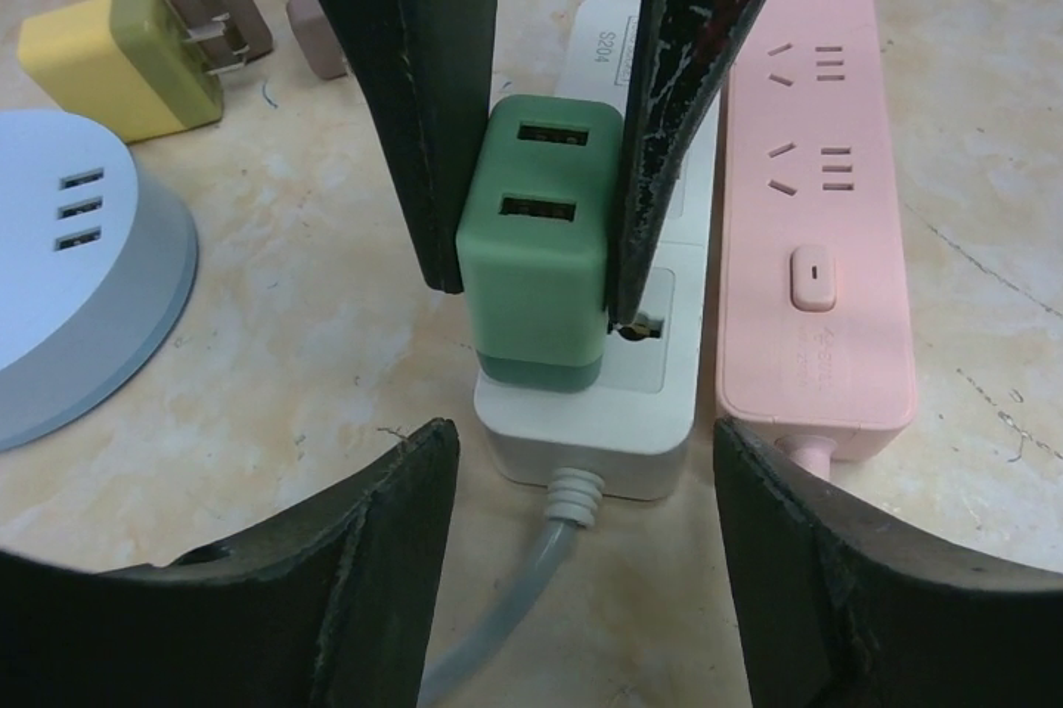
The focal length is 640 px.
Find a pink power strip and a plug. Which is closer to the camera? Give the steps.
Pink power strip: pixel (818, 223), depth ≈ 16.3 cm
Plug: pixel (538, 251), depth ≈ 10.0 cm
Depths: 10.0 < 16.3
Answer: plug
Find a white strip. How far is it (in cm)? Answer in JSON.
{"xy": [597, 415], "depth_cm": 13.6}
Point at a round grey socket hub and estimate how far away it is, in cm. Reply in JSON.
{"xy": [34, 280], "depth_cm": 17.1}
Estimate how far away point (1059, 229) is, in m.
0.192
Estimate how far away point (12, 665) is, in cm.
3.7
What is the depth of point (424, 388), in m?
0.181
